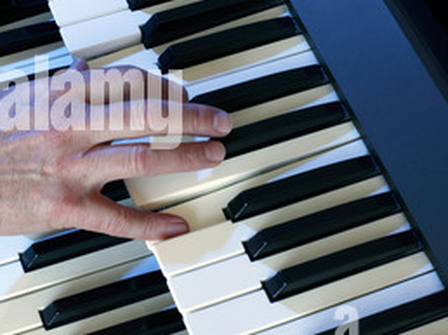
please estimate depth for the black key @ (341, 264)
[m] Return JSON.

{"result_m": 0.778}

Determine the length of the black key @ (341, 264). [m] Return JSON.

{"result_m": 0.092}

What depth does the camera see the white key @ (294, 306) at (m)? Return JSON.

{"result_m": 0.774}

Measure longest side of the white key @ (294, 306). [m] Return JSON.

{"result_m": 0.140}

